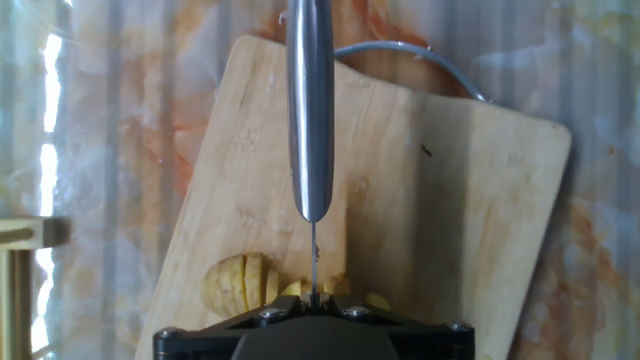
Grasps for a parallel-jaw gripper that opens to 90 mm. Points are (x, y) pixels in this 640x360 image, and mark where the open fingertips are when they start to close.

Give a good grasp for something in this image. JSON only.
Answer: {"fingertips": [[226, 242], [252, 318]]}

